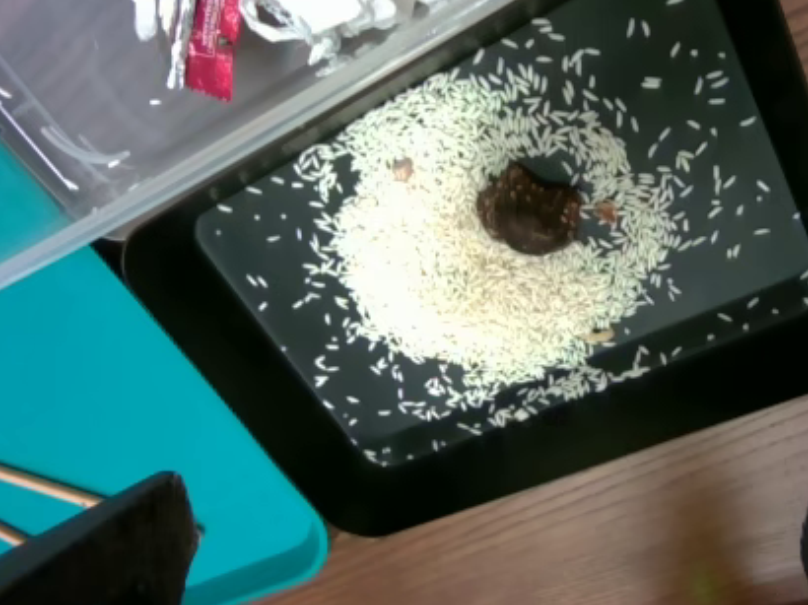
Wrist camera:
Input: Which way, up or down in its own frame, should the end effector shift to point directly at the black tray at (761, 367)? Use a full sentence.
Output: In the gripper's frame, the vertical direction toward the black tray at (761, 367) is down.
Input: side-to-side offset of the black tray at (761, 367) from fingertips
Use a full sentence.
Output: The lateral offset of the black tray at (761, 367) from the gripper fingertips is 11.8 cm right.
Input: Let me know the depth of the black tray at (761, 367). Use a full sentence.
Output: The distance from the camera to the black tray at (761, 367) comes out to 28.4 cm.
